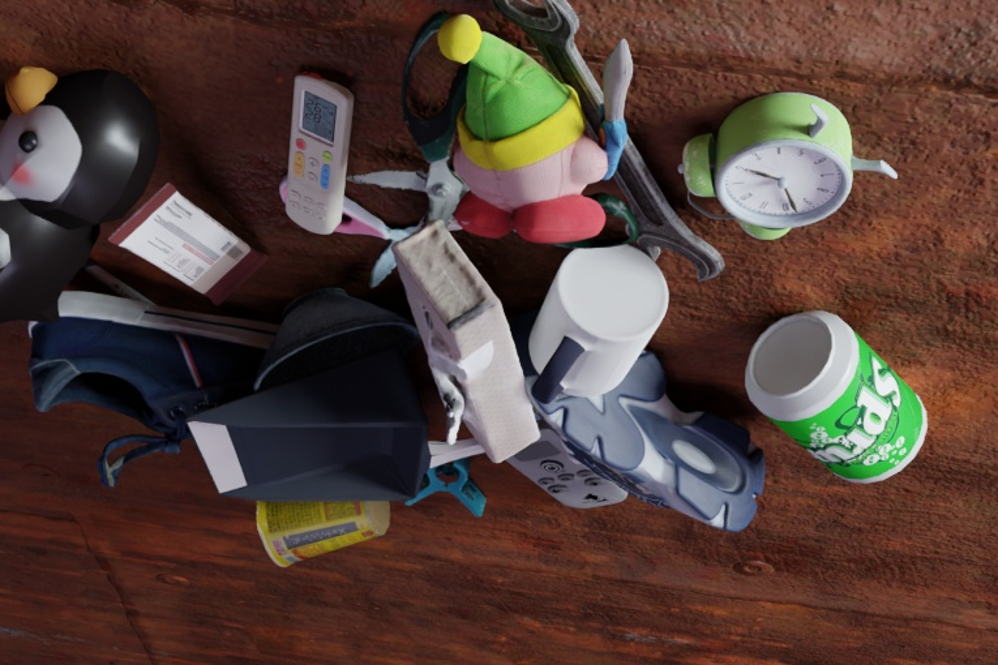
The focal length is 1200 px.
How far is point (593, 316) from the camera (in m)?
0.811
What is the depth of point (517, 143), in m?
0.763
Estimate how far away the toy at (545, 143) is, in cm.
67.9
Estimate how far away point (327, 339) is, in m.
0.908
